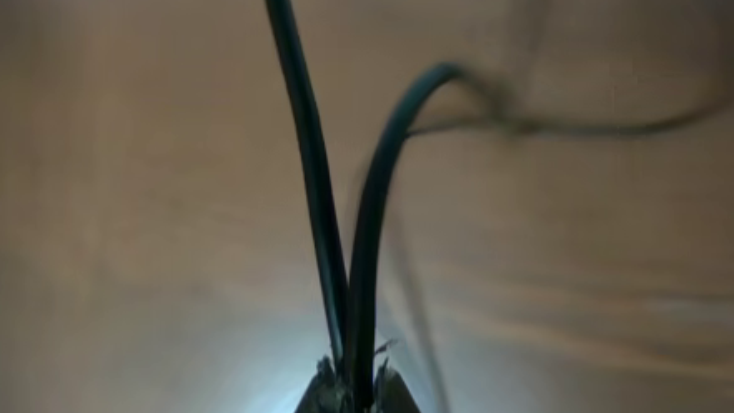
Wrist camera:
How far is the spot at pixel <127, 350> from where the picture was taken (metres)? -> approx. 0.397 m
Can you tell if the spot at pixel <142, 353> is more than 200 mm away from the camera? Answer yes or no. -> yes
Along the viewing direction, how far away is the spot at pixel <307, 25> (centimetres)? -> approx. 37.8 cm
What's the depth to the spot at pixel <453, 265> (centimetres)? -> approx. 35.3 cm
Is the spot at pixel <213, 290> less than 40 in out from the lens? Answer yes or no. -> yes
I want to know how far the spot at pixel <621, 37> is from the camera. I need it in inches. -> approx. 13.3 in
